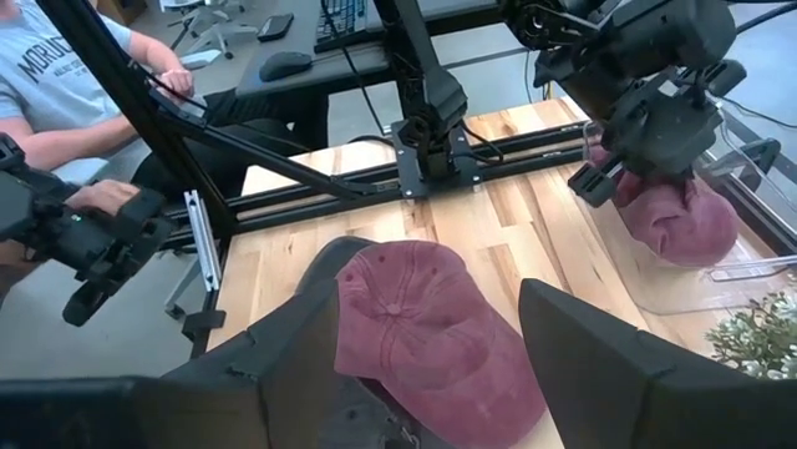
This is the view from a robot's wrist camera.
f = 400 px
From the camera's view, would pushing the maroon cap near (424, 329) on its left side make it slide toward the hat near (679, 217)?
yes
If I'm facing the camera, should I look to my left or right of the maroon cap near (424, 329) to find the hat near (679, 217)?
left
